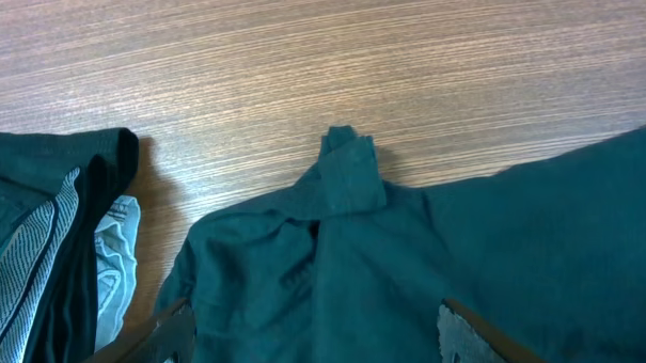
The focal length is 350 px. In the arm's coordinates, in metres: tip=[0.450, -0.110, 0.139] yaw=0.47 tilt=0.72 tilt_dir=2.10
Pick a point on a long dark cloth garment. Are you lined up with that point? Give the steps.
Long dark cloth garment: pixel (316, 272)
Spot straight below the gripper: (328, 299)
Error right in the picture ~ -0.007 m
Error up in the picture ~ 0.017 m
Picture right, in the arm's axes = (cos(yaw), sin(yaw)) = (cos(0.47), sin(0.47)) = (0.892, 0.453)
Picture up, in the arm's axes = (-sin(yaw), cos(yaw)) = (-0.453, 0.892)
Move = error right * picture right + error up * picture up = -0.007 * (0.892, 0.453) + 0.017 * (-0.453, 0.892) = (-0.014, 0.012) m
Goal = tip + move = (0.450, -0.110) + (-0.014, 0.012) = (0.436, -0.098) m
Length of the move = sqrt((-0.014)**2 + 0.012**2) = 0.018 m
Lined up (within 0.02 m)? 0.018 < 0.02, so yes
